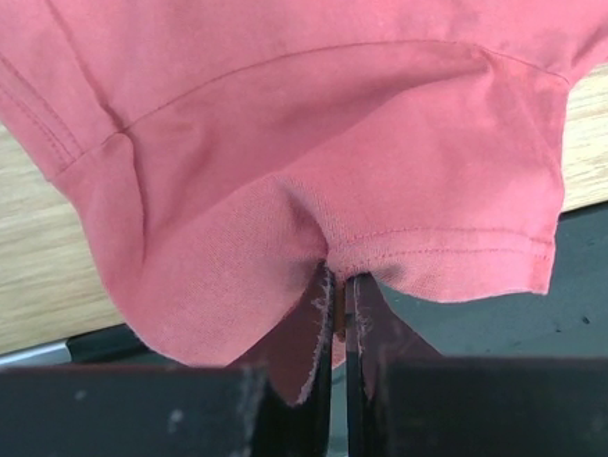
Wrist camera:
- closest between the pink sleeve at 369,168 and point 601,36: pink sleeve at 369,168
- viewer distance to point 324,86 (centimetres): 21.1
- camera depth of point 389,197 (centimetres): 16.6
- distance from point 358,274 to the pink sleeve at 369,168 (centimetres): 4.6
